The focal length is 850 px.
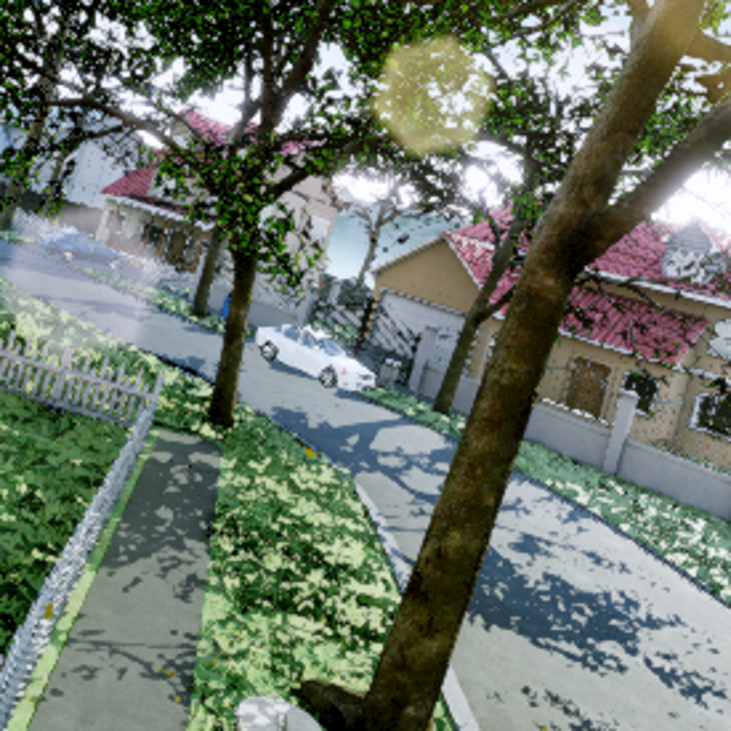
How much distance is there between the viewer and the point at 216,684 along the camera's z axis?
873cm

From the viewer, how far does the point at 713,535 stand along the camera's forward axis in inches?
933

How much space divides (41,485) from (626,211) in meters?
8.40

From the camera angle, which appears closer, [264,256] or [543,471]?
[264,256]

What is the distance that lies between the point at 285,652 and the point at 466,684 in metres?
2.33

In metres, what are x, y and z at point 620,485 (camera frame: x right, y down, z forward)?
(7.03, 3.02, 26.16)

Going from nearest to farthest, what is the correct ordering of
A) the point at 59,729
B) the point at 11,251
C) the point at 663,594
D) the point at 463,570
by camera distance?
the point at 59,729 < the point at 463,570 < the point at 663,594 < the point at 11,251

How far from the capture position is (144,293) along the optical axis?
121ft

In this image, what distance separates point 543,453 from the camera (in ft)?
89.5

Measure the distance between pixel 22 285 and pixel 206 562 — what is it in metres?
21.0

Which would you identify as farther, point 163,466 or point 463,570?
point 163,466

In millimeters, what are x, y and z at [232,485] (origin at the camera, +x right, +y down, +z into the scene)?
(-2280, 1862, 14831)

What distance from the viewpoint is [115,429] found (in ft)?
49.5

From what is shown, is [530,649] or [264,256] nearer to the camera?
[530,649]

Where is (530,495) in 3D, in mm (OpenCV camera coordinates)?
(3780, 2813, 21844)

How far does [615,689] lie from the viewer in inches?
484

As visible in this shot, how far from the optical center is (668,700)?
1255cm

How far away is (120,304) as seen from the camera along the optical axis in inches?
1255

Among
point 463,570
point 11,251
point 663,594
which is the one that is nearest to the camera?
point 463,570

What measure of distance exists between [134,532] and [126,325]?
17152mm

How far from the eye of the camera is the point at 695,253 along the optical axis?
36763 millimetres

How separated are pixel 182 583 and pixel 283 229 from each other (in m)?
5.24

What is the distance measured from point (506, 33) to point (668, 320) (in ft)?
77.4
